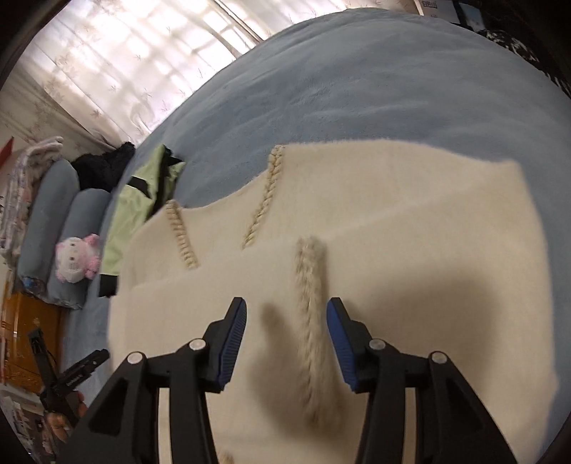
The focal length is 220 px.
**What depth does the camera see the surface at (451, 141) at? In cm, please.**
13.8 cm

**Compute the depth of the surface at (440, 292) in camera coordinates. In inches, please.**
4.1 in

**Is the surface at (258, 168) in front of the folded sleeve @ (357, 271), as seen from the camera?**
No

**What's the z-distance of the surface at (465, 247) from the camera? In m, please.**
0.104 m

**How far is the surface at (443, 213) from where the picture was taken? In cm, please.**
12.0 cm

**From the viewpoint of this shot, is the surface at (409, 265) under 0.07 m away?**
No

